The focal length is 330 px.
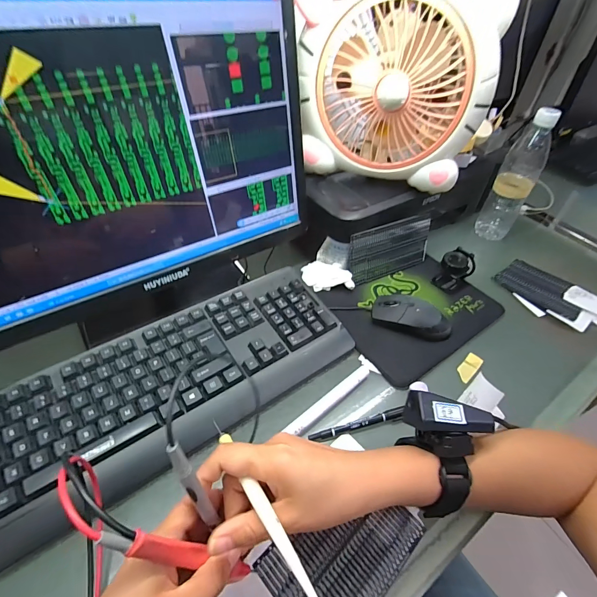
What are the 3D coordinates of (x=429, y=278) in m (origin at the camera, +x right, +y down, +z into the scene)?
(0.227, -0.034, 0.558)

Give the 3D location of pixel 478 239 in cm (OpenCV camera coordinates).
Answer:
(38.4, -12.4, 68.2)

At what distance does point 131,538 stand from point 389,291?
1.456 ft

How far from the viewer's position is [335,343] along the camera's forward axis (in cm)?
44.1

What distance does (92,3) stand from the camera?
0.285 metres

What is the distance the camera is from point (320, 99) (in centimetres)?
44.9

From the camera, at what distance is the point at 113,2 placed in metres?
0.291

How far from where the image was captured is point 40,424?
34.2 cm

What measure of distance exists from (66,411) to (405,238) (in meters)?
0.507

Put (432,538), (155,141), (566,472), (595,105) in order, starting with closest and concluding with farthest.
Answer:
1. (566,472)
2. (432,538)
3. (155,141)
4. (595,105)

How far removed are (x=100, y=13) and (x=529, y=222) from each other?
0.790m

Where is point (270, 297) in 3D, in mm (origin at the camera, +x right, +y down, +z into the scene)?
(-36, -2, 465)

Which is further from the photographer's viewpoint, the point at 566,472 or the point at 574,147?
the point at 574,147

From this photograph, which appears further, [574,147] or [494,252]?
[574,147]

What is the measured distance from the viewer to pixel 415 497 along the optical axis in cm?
24.5

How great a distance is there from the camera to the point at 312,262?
55.4 cm

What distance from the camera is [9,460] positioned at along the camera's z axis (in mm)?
319

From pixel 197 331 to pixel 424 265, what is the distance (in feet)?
1.302

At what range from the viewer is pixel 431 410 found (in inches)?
10.22

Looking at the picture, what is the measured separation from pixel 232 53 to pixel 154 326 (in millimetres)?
315

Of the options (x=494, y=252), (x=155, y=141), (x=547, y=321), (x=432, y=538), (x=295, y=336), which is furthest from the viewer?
(x=494, y=252)

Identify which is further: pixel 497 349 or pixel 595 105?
pixel 595 105

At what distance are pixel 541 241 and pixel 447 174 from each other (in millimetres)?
377
